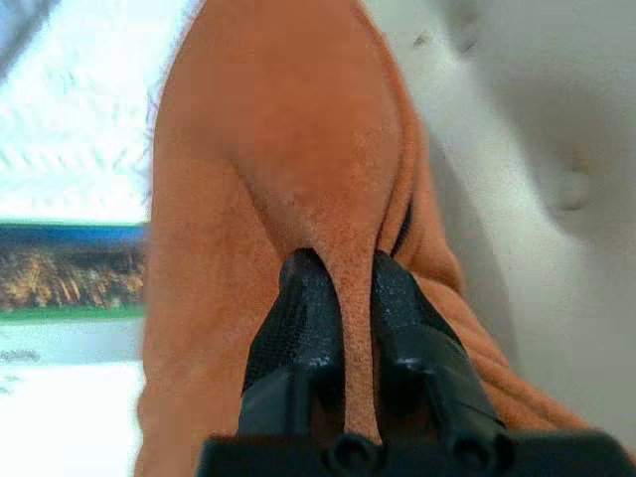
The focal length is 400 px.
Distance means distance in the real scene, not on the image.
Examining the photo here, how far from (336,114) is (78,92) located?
473mm

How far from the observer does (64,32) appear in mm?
530

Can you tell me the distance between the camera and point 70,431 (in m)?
0.251

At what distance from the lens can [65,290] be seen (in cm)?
30.7

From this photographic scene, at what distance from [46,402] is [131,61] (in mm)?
426

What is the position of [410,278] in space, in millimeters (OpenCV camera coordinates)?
(17, 8, 75)

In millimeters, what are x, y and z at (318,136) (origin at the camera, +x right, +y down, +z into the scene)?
(0, -24, 100)

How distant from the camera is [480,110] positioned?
27.0cm

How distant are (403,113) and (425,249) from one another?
0.038 m

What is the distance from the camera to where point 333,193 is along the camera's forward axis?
8.7 cm

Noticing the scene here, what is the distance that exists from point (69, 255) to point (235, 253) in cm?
27.2

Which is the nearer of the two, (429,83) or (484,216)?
(484,216)

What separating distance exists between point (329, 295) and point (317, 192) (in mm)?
27

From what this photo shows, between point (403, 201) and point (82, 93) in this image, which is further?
point (82, 93)

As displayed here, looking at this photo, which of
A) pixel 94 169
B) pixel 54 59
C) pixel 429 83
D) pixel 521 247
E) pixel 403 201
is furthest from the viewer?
pixel 54 59

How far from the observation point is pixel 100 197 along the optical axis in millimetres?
371

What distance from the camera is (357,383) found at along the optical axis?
0.238 feet

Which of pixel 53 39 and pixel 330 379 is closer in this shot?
pixel 330 379

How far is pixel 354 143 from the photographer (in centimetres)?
9.5

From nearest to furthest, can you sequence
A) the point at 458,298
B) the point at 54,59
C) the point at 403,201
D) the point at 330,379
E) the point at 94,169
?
1. the point at 330,379
2. the point at 403,201
3. the point at 458,298
4. the point at 94,169
5. the point at 54,59

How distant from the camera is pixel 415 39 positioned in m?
0.348

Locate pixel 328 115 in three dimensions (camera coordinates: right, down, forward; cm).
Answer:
(0.3, -3.0, 10.2)
